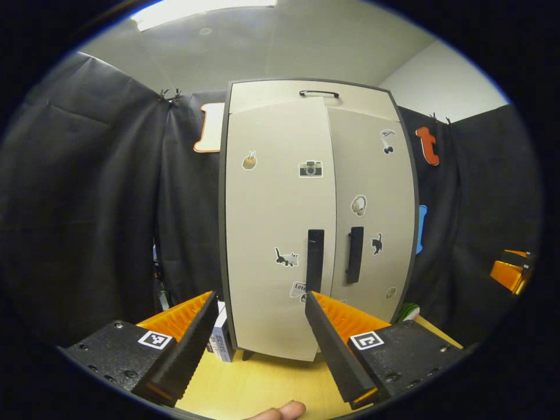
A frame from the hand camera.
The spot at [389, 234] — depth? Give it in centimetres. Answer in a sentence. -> The spot at [389, 234] sits 39.3 centimetres from the camera.
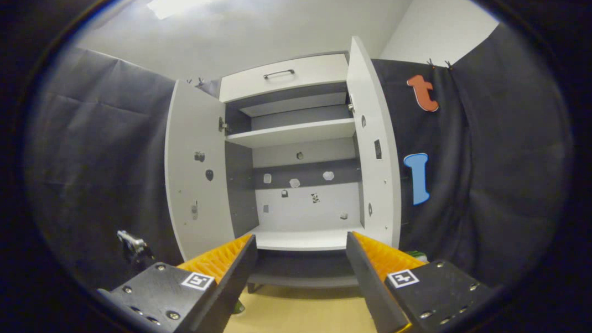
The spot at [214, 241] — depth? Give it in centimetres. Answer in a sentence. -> The spot at [214, 241] sits 48.2 centimetres from the camera.
